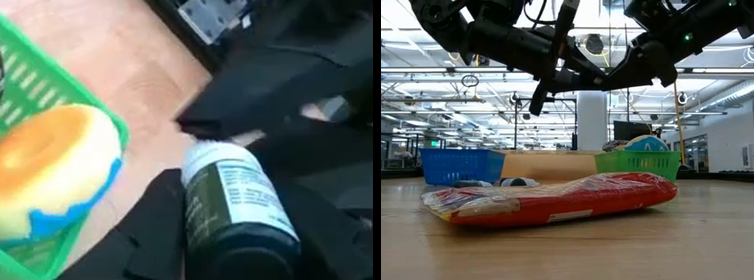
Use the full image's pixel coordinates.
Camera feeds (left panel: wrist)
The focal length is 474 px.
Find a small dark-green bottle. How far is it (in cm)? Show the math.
Location: (235, 218)
Edge pixels: (186, 235), (296, 231)
Apparent size = √((296 - 186)² + (235 - 231)²) = 110 px
Actual size ≈ 1.8 cm
Distance = focal length · actual size / apparent size = 474 · 1.8 / 110 = 7.8 cm
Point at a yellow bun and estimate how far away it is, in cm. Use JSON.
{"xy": [35, 169], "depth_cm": 20.0}
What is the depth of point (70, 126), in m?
0.221
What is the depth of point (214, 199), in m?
0.083
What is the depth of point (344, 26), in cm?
13.1
